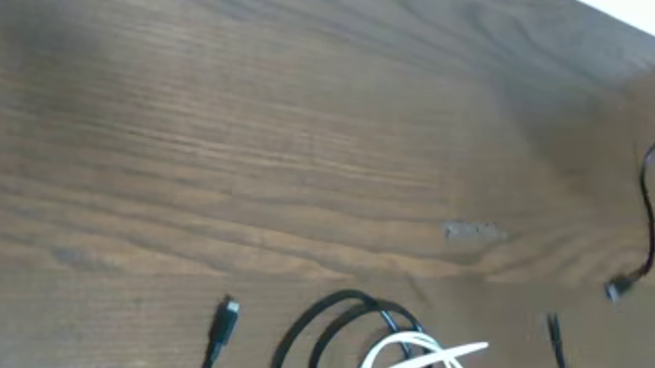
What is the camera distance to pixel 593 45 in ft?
2.464

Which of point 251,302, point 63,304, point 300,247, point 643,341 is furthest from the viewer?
point 643,341

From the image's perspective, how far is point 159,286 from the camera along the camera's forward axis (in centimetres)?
34.8

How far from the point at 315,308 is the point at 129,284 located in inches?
5.12

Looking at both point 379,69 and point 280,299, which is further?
point 379,69

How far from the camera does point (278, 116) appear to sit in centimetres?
43.8

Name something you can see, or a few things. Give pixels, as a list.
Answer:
- black cable [317,363]

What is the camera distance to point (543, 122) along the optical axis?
0.640 metres

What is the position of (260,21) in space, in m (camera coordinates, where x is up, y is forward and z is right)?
(0.121, 0.454, -0.051)

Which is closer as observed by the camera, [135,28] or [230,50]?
[135,28]

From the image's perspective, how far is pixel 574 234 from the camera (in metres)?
0.615

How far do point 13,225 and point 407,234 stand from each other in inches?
11.31

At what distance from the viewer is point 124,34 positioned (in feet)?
1.260

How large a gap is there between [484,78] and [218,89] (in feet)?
0.972

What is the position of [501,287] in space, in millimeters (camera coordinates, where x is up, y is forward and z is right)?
(-92, 526, 151)

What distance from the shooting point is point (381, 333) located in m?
0.435

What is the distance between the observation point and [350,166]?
46.5cm

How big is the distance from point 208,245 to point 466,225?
0.245 m
